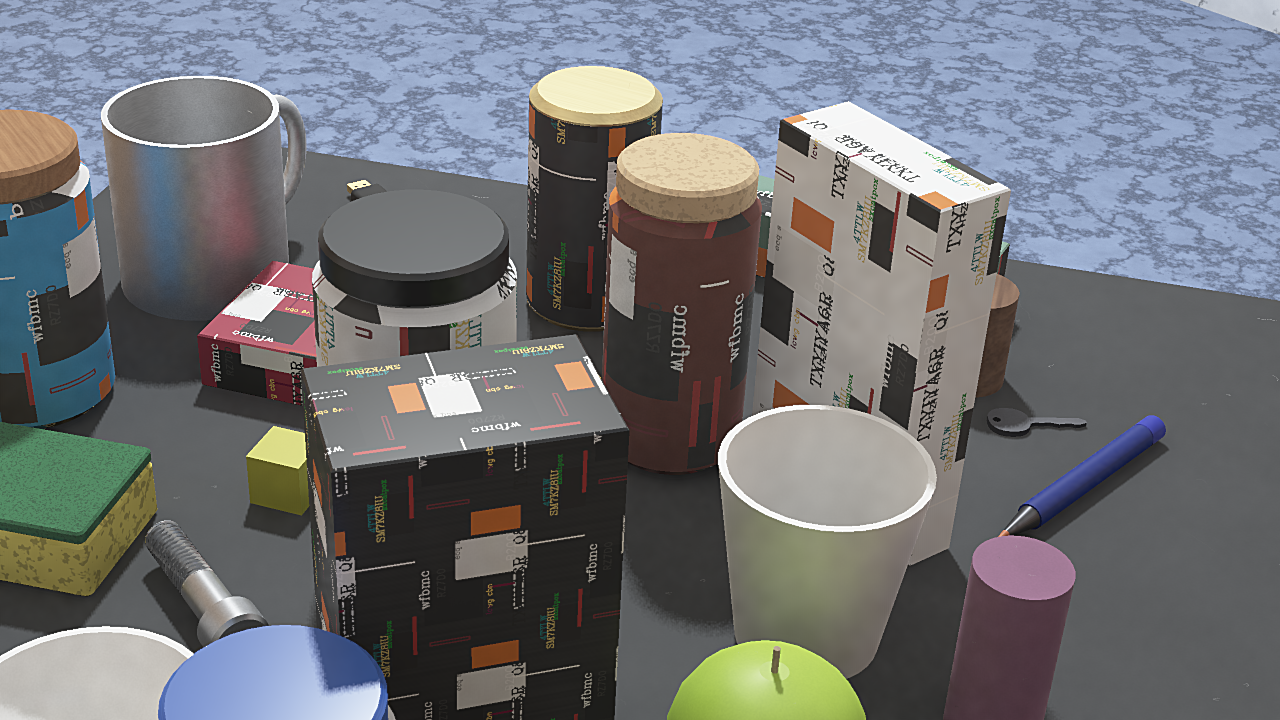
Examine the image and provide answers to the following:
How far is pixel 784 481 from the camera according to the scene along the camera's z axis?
72.6 centimetres

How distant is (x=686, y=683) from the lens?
2.047 ft

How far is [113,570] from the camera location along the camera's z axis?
74.2 cm

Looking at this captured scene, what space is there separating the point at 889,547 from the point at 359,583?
0.204 metres

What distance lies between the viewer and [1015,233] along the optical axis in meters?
3.064

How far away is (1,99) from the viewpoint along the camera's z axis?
3.336 meters

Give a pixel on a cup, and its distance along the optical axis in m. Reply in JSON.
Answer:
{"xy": [813, 564], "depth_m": 0.659}

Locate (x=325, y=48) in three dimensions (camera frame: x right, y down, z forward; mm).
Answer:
(-635, -629, 3614)

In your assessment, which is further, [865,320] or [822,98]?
[822,98]

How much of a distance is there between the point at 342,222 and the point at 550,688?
0.667 ft

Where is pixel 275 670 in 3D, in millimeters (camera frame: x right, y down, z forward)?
(-110, 93, 539)

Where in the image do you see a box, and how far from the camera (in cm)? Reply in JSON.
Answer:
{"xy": [880, 286], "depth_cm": 71.0}

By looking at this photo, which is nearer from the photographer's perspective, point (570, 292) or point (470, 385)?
point (470, 385)

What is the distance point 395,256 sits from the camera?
67.5 centimetres

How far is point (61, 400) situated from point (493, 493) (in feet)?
1.097

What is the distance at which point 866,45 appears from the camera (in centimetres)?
376.2

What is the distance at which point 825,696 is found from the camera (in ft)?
1.989

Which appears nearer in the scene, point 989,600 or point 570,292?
point 989,600

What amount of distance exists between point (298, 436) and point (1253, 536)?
426 millimetres
